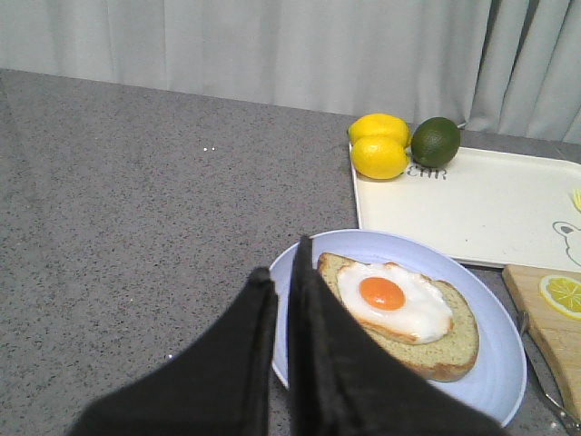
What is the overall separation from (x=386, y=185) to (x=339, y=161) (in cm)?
8.3

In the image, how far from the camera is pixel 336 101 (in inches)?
30.54

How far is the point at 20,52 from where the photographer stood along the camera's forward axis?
0.747 meters

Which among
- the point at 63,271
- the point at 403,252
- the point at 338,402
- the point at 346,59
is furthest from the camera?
the point at 346,59

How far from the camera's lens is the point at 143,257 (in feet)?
1.462

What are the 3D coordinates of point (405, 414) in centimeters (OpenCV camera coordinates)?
(1.5, 2.8, 5.8)

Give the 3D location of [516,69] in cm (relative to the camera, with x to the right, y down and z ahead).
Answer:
(36.6, -20.9, 73.2)

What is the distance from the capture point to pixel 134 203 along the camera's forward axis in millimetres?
515

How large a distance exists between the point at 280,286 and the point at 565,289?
0.287 metres

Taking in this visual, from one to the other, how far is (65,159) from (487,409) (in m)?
0.535

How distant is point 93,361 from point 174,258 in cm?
12.6

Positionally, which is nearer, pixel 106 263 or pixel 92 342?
pixel 92 342

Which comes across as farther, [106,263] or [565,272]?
[565,272]

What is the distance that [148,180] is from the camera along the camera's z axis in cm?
55.3

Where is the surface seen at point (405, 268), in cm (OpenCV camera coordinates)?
(11.6, 7.2, 45.5)

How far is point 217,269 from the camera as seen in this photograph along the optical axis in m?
0.443

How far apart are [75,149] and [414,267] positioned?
45.2 cm

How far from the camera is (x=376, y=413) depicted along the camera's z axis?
57 millimetres

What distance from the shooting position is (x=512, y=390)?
343mm

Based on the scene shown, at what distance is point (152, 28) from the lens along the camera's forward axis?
0.710 m

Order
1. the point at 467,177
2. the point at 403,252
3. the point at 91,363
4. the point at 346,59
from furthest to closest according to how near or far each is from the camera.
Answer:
the point at 346,59 > the point at 467,177 > the point at 403,252 > the point at 91,363

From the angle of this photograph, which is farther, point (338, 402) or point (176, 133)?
point (176, 133)

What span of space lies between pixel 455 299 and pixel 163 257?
11.17 inches
